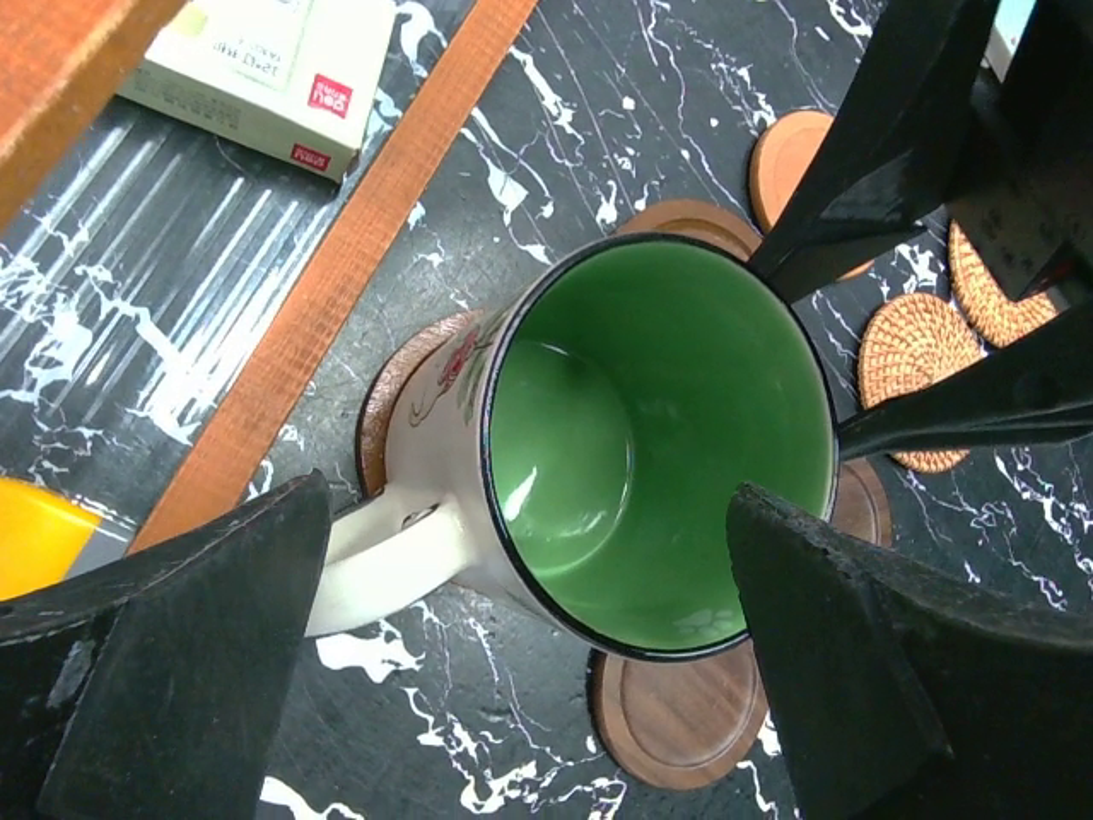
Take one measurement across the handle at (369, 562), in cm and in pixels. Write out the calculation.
Actual size ≈ 3.4 cm
Edges: (316, 593), (456, 514)
Apparent size = sqrt((456 - 316)^2 + (593 - 514)^2) = 161 px
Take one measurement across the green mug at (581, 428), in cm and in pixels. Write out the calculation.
Actual size ≈ 8.8 cm
Edges: (567, 627), (596, 243)
Apparent size = sqrt((596 - 567)^2 + (627 - 243)^2) = 385 px
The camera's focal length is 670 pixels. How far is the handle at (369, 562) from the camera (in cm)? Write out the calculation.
Depth = focal length * actual size / apparent size = 670 * 3.4 / 161 = 14.1 cm
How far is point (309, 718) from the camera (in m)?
0.232
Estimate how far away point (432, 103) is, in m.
0.246
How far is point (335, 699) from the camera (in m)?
0.236
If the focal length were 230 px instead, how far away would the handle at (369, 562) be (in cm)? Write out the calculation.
Depth = focal length * actual size / apparent size = 230 * 3.4 / 161 = 4.9 cm
